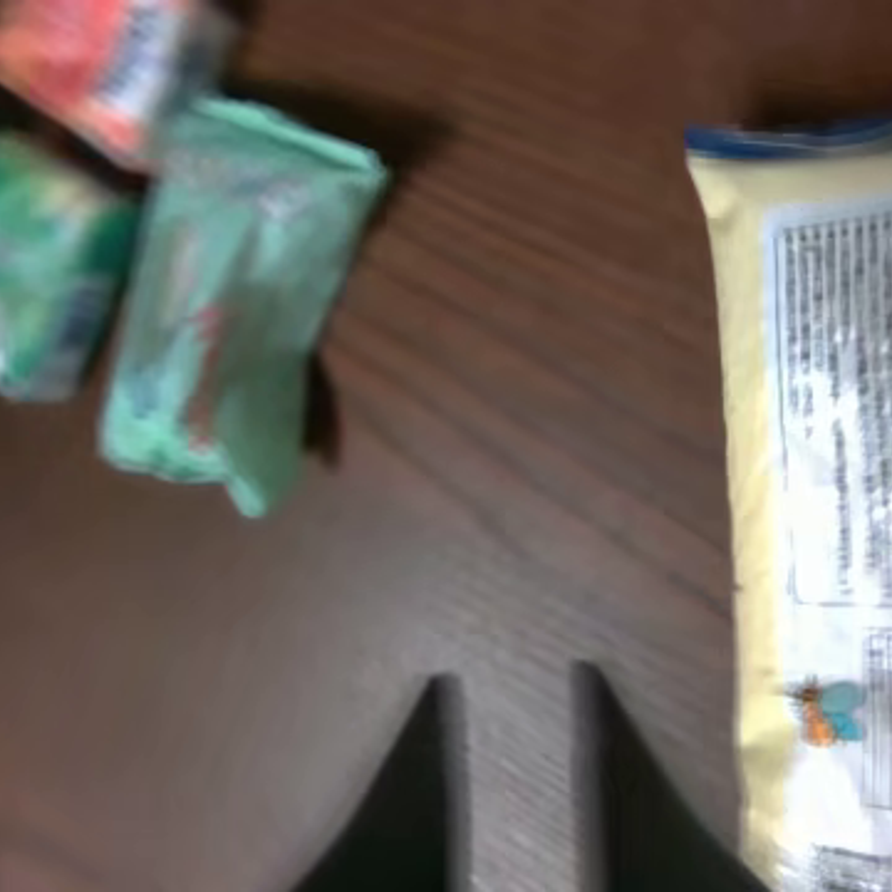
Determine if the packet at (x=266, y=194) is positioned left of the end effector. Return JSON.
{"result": true}
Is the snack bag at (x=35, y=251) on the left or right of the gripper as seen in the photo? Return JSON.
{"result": "left"}
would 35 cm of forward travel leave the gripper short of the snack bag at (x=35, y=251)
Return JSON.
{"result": false}
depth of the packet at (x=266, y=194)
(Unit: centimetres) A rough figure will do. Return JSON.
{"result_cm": 22}
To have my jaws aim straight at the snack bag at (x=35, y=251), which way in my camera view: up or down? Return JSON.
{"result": "up"}
